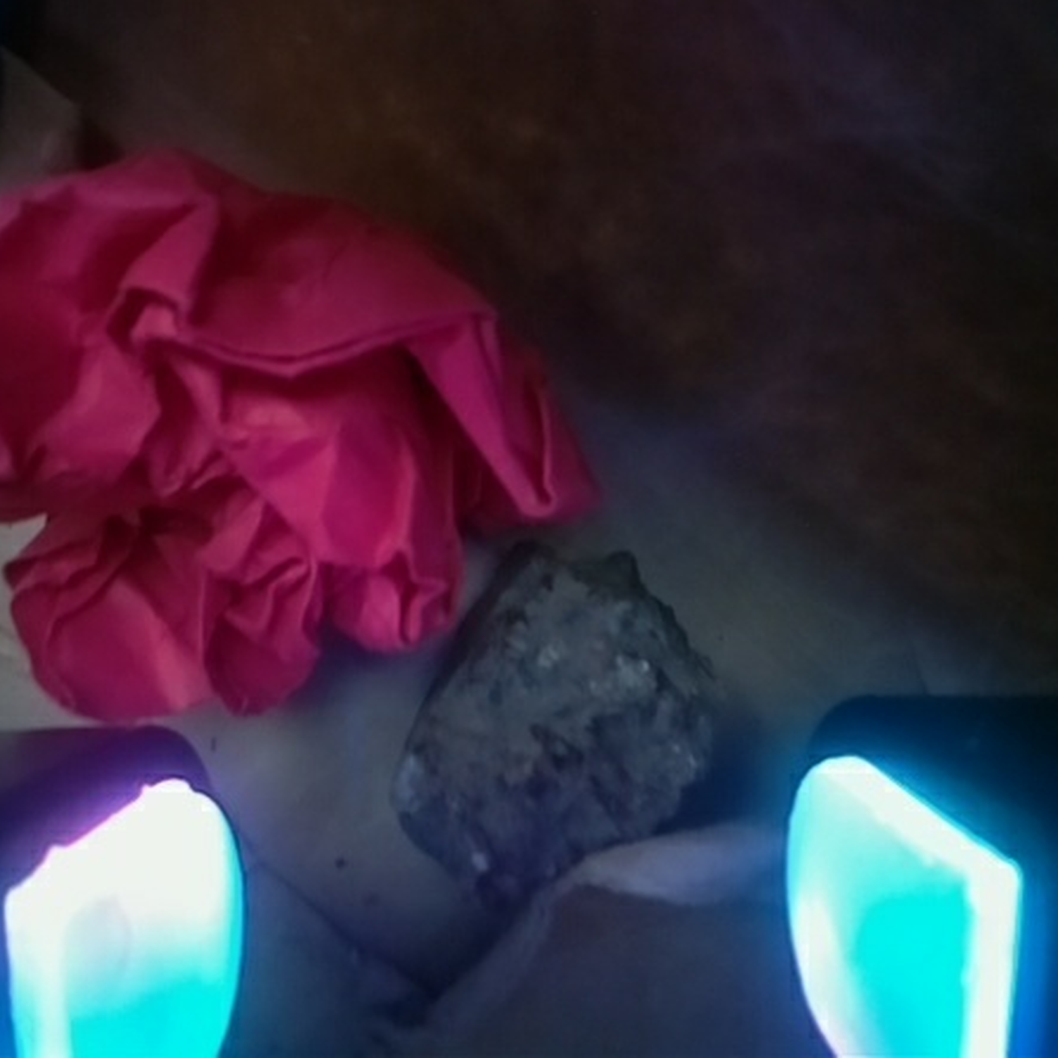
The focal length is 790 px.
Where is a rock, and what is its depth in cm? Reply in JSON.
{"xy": [563, 731], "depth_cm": 8.2}
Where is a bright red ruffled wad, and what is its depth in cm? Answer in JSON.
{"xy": [252, 411], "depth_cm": 6.3}
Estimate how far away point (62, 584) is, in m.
0.078
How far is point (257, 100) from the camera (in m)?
0.104
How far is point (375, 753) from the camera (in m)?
0.104
